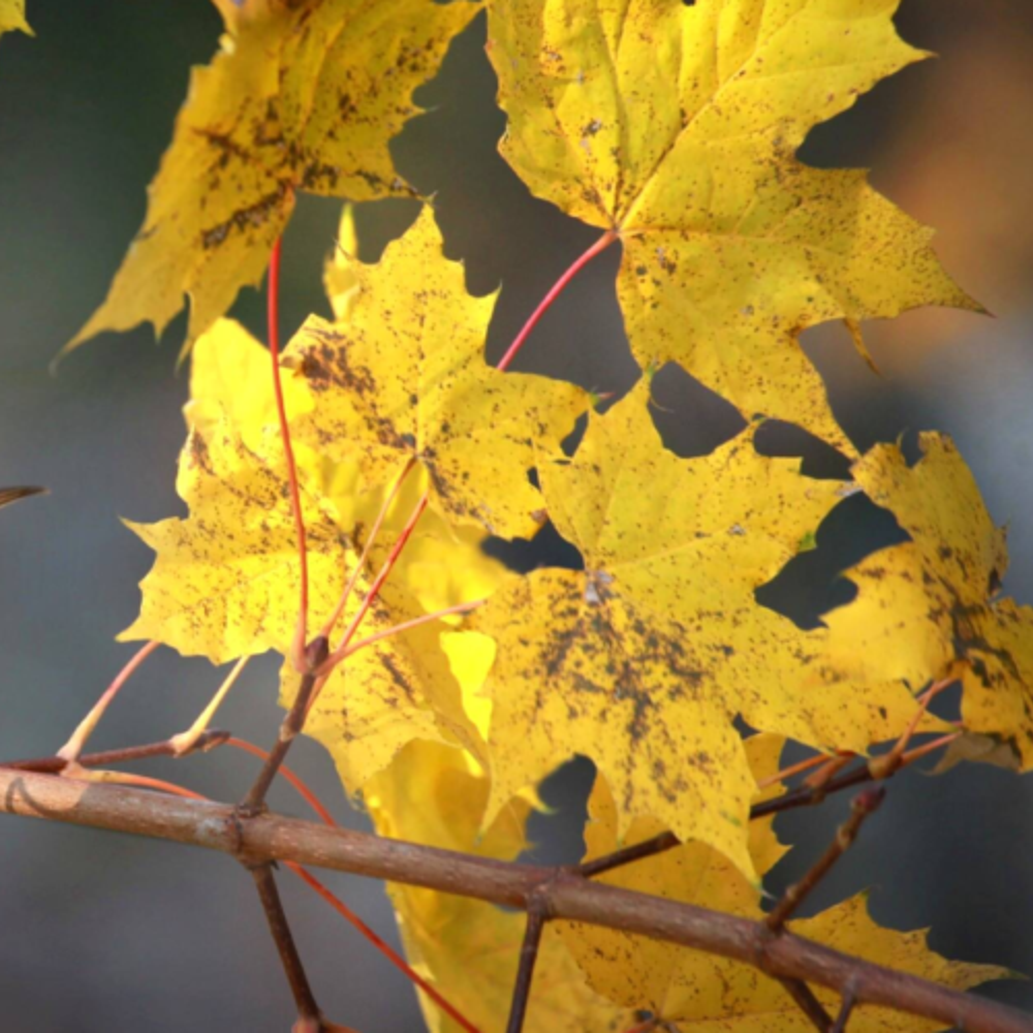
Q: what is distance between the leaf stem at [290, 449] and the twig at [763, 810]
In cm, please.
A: 14.3 cm.
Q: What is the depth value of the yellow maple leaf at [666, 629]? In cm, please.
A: 45.5 cm.
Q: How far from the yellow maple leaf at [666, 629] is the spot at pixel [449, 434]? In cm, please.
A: 7.8 cm.
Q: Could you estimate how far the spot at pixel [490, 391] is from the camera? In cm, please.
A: 49.1 cm.
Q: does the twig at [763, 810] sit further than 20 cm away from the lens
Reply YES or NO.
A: YES.
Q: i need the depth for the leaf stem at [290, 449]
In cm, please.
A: 47.3 cm.
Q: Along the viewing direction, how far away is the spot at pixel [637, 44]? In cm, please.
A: 48.8 cm.
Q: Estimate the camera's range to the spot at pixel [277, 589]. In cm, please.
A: 52.7 cm.
